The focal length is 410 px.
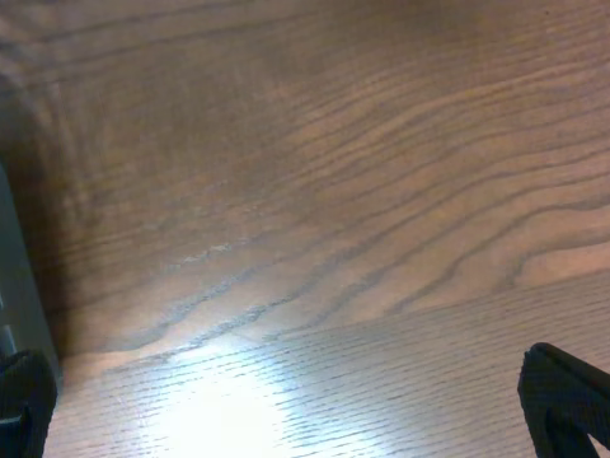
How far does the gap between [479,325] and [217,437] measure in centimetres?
18.3

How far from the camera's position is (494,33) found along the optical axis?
24.1 cm

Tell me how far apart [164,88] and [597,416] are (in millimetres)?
258

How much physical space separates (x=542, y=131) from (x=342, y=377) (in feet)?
0.628

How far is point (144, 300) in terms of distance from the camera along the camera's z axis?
0.870ft

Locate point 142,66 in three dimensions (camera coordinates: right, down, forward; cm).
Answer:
(-10.1, -10.1, 25.3)

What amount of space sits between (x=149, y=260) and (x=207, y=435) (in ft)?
0.399

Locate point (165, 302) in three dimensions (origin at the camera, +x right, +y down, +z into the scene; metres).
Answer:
(-0.090, 0.047, 0.264)

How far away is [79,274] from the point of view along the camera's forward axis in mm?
266

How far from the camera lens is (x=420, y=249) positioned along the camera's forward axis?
253 mm

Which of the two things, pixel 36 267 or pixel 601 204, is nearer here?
pixel 601 204

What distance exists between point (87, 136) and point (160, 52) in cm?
7.1

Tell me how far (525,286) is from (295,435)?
6.77 inches

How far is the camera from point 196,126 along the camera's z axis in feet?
0.834

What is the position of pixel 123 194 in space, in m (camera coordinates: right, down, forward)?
(-0.115, -0.022, 0.260)

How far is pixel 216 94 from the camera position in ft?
0.827

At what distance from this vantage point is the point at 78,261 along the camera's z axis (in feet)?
0.871

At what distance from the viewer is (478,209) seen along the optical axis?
249 millimetres

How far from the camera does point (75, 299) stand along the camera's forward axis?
0.268 metres
